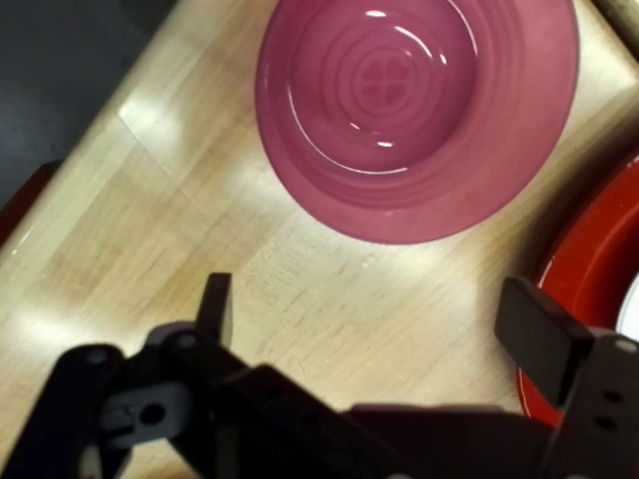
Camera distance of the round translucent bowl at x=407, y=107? 8.9 in or so.
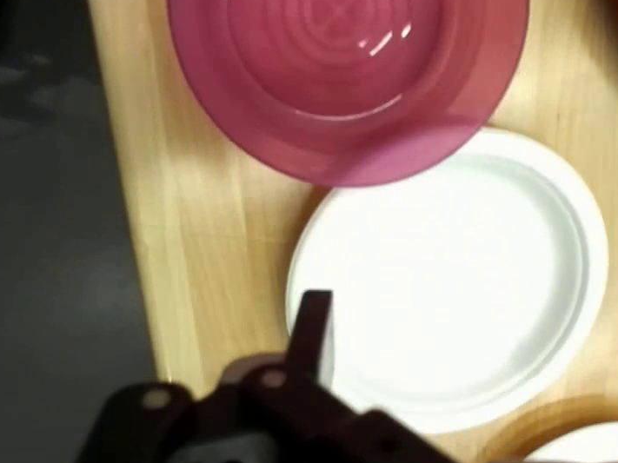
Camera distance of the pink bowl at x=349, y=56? 10.0 in or so.
